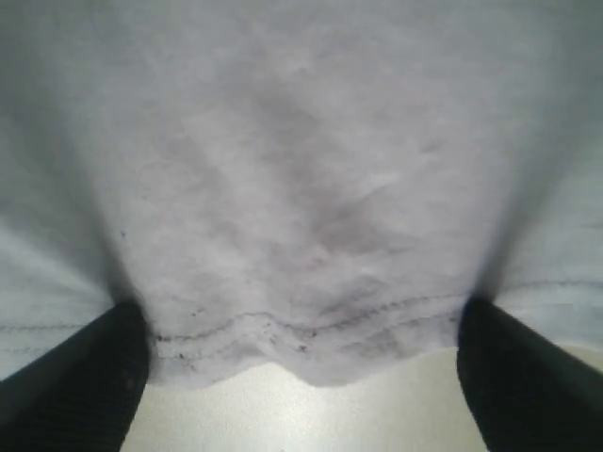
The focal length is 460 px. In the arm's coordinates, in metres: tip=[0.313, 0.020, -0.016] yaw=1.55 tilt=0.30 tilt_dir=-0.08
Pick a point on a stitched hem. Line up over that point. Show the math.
Stitched hem: pixel (301, 339)
Where the gripper would land: (306, 338)
Offset right in the image: about -0.001 m
Offset up in the image: about 0.002 m
Image right, in the arm's axes = (cos(yaw), sin(yaw)) = (cos(1.55), sin(1.55)) = (0.021, 1.000)
Image up, in the arm's axes = (-sin(yaw), cos(yaw)) = (-1.000, 0.021)
Move = offset right * image right + offset up * image up = -0.001 * (0.021, 1.000) + 0.002 * (-1.000, 0.021) = (-0.002, -0.001) m
Target = tip + move = (0.313, 0.020) + (-0.002, -0.001) = (0.311, 0.019) m
Distance to move = sqrt((-0.002)^2 + (-0.001)^2) = 0.002 m
Lined up already (within 0.02 m)? 0.002 < 0.02, so yes
